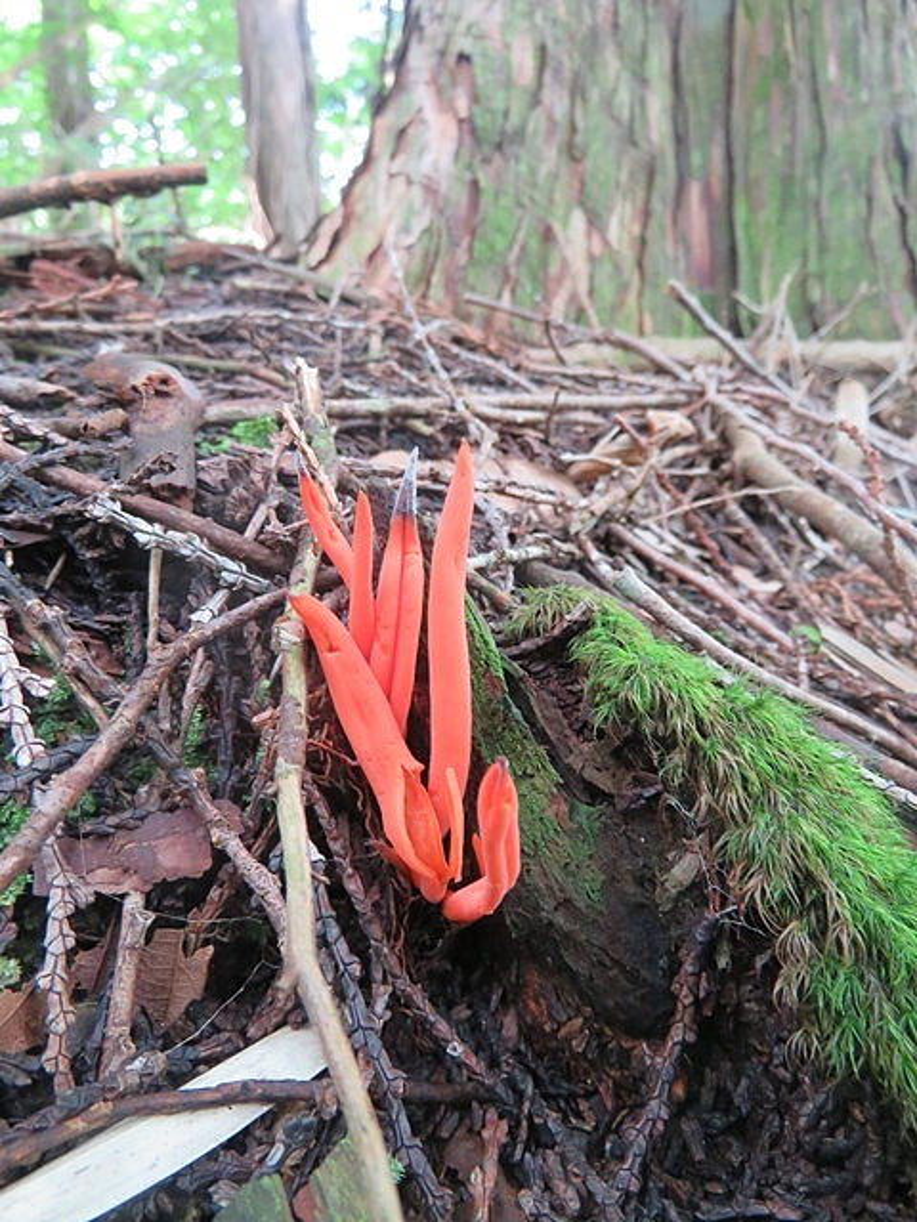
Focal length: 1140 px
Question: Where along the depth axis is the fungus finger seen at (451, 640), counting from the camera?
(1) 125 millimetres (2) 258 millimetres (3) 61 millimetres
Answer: (2) 258 millimetres

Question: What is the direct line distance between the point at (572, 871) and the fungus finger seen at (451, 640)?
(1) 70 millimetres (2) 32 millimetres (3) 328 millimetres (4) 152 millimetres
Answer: (1) 70 millimetres

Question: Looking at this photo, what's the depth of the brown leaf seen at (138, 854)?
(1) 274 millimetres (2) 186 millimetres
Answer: (1) 274 millimetres

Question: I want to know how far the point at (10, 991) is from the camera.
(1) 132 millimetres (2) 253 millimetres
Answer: (2) 253 millimetres

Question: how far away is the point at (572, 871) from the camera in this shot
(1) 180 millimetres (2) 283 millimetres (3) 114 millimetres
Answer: (2) 283 millimetres

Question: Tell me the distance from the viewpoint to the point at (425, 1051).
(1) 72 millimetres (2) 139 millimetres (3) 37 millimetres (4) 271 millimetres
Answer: (4) 271 millimetres

